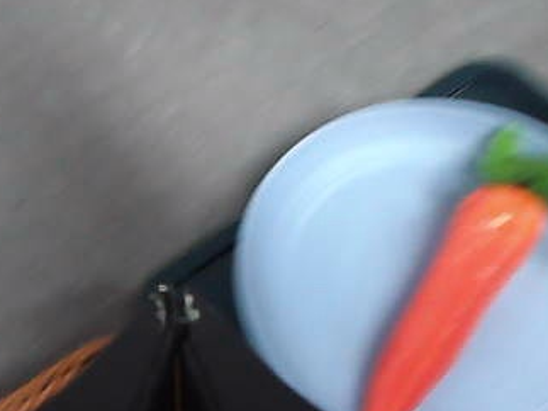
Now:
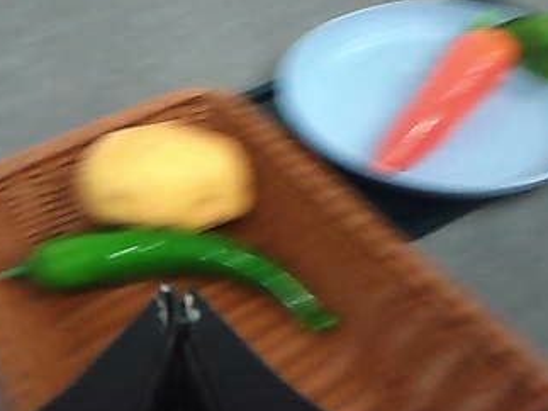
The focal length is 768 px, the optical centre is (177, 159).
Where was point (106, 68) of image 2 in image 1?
[7, 200]
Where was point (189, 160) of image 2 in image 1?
out of view
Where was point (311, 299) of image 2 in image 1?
out of view
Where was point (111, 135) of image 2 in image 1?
out of view
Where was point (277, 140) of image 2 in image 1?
out of view
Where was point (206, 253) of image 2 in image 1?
out of view
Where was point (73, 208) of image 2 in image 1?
out of view
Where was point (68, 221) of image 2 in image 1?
out of view
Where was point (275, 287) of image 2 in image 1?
out of view
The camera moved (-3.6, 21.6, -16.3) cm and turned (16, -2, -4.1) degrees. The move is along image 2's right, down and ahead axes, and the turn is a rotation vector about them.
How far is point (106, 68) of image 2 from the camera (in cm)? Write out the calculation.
Match in image 1: (7, 200)
Lens distortion: small
Without the rotation = (7, 200) rotated by (-16, 2, 4.1) degrees = (16, 411)
Disparity in y = 411 - 68 = 343 px
Pixels from centre = 411 - 159 = 252 px
Depth = (focal length × move down - pixels from centre × move ahead) / disparity = (768 × 21.6 - 252 × (-16.3)) / 343 = (16588.8 - (-4107.6)) / 343 = 20696.4 / 343 = 60.3 cm
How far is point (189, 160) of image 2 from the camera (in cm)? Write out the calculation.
Match in image 1: out of view, so can't triangulate
Depth ≈ 41.3 cm
